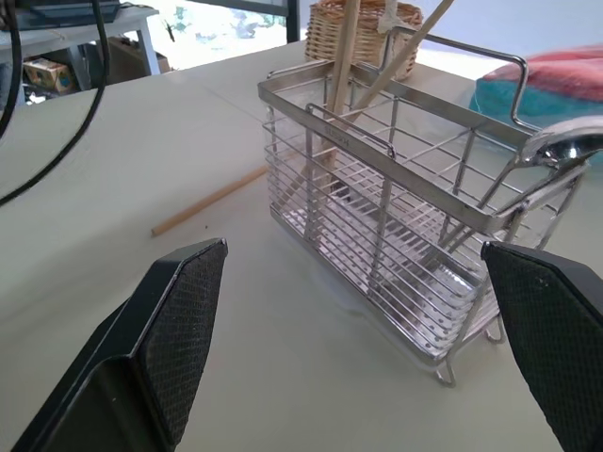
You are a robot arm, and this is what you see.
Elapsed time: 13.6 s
Operator: The spot at (477,224) and the basket at (405,187): how much farther off is the second one? Roughly is fine. Tell me briefly.
Robot: About 1in further away.
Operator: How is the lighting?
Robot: The scene is lit well enough to see clearly, with a very bright area in the background at the top.
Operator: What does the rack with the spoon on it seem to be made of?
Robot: Shiny metal wire
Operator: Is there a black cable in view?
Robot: Yes, at the left
Operator: depth from camera for the spot at (565,156)
Roughly is fine. Tell me briefly.
Robot: About 7in.
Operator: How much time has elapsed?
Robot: 13.6 seconds have elapsed.
